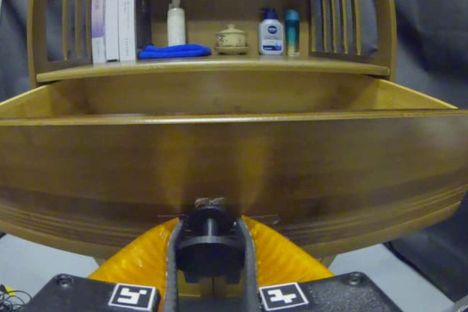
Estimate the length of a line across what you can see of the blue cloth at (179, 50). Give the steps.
Real span ≈ 14.2 cm
Edge pixels: (140, 52), (209, 49)
Apparent span = √((209 − 140)² + (52 − 49)²) = 69 px
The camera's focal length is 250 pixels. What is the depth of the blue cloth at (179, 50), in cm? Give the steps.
Depth = focal length × real span ÷ apparent span = 250 × 14.2 ÷ 69 = 51.4 cm
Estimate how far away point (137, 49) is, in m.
0.475
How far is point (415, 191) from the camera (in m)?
0.142
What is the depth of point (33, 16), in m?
0.263
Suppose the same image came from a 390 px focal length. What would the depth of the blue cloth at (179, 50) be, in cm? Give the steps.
Depth = focal length × real span ÷ apparent span = 390 × 14.2 ÷ 69 = 80.3 cm
